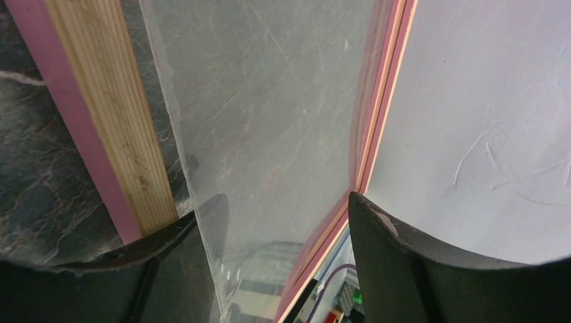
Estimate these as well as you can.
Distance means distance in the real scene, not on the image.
Question: How far from the spot at pixel (286, 76) is the spot at pixel (406, 274)? No need to be exact.
Answer: 5 inches

Question: Which sits closer to the camera, the spot at pixel (174, 62) or the spot at pixel (286, 76), in this frame?
Answer: the spot at pixel (174, 62)

Question: Tell me how far into the scene the spot at pixel (406, 274) sits, measured from the camera. No need to be exact.
Answer: 3 inches

Question: How far back from the spot at pixel (220, 164) is the spot at pixel (231, 290) along the optical axis? No need to be exact.
Answer: 3 inches

Question: distance from camera to the spot at pixel (215, 36)? No need to be exact.
Answer: 5 inches

Question: Find the real distance, not the image one, between the spot at pixel (215, 36) and the spot at pixel (174, 62). No need to be exact.
Answer: 1 inch

Question: From this vantage point, how far off is the spot at pixel (25, 183)? No need to be exact.
Answer: 3 inches

Question: How distant is the spot at pixel (25, 183) from the spot at pixel (231, 290)? No need to be exact.
Answer: 7 inches

